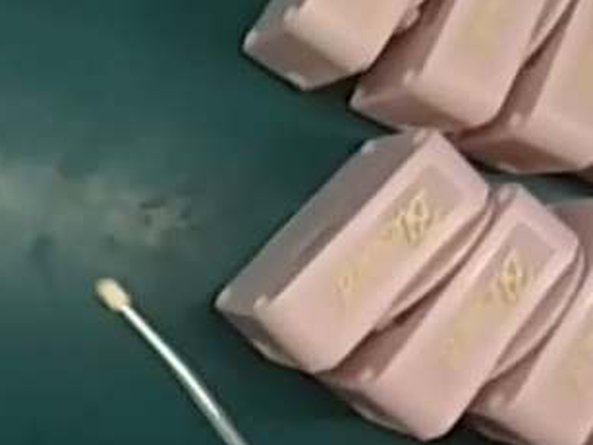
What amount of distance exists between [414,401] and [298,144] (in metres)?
0.167

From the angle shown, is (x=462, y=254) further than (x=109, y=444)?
No

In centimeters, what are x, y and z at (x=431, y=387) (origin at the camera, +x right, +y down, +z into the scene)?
(6.1, 7.7, 59.9)

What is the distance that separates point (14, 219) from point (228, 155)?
0.126m

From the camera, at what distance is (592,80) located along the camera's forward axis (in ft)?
2.061

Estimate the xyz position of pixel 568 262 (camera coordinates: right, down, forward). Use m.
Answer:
(0.127, 0.019, 0.623)

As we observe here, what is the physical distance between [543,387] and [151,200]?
0.715ft

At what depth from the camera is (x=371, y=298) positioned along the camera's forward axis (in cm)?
59.7

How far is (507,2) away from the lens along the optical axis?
2.020 ft

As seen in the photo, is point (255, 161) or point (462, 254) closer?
point (462, 254)

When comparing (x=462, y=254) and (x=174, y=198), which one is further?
(x=174, y=198)

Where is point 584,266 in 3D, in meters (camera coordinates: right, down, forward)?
(0.135, 0.021, 0.628)

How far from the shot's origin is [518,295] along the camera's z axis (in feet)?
2.012

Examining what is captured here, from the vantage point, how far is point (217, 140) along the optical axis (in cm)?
69.5

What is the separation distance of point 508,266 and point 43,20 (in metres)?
0.300

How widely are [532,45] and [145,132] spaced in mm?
209

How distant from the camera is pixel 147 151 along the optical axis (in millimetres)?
682

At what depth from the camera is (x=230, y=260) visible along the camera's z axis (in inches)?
26.52

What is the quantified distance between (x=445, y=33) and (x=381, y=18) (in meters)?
0.034

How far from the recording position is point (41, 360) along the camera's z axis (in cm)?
66.1

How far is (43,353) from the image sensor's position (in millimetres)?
659
